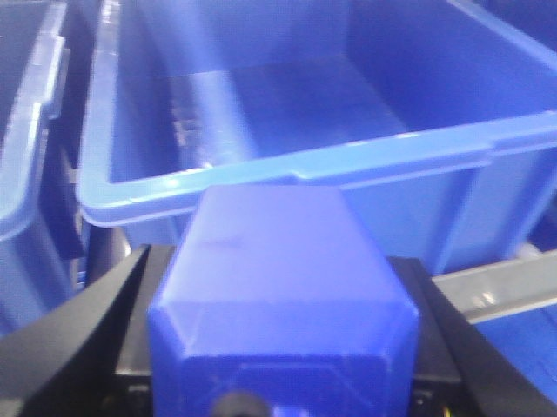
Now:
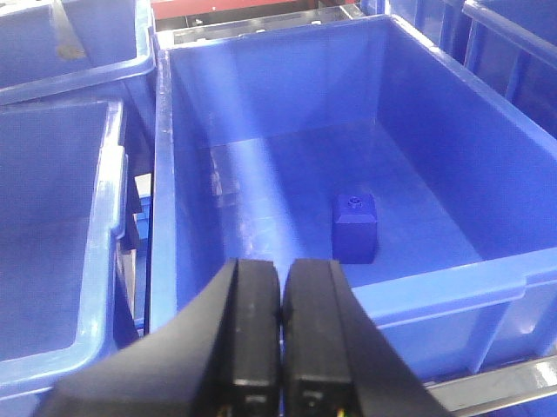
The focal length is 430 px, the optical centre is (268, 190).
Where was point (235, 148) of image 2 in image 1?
[197, 78]
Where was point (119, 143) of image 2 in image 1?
[60, 35]
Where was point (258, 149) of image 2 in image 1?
[221, 80]
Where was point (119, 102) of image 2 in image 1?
[64, 2]
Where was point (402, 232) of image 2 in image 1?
hidden
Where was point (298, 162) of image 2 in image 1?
[263, 93]
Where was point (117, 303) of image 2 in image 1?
[51, 191]
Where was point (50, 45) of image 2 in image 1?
out of view
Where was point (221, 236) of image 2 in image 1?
[178, 159]
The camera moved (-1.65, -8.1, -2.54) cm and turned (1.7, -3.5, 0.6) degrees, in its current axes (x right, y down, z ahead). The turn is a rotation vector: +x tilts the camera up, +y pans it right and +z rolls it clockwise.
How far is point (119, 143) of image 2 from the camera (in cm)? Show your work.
Same point in image 1: (60, 35)
Lens distortion: small
With the camera's turn undone = (60, 35) rotated by (-1.7, 3.5, -0.6) degrees = (92, 55)
Parallax in y = 55 − 143 = -88 px
Pixels from centre = 55 − 190 = -135 px
Depth = (focal length × move down − pixels from centre × move ahead) / parallax = (430 × (-8.1) − (-135) × (-2.54)) / (-88) = (-3483 − 342.9) / (-88) = -3825.9 / (-88) = 43.5 cm
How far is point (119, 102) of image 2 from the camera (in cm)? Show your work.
Same point in image 1: (64, 2)
Lens distortion: small
With the camera's turn undone = (64, 2) rotated by (-1.7, 3.5, -0.6) degrees = (96, 24)
Parallax in y = 24 − 102 = -78 px
Pixels from centre = 24 − 190 = -166 px
Depth = (focal length × move down − pixels from centre × move ahead) / parallax = (430 × (-8.1) − (-166) × (-2.54)) / (-78) = (-3483 − 421.64) / (-78) = -3904.64 / (-78) = 50.1 cm
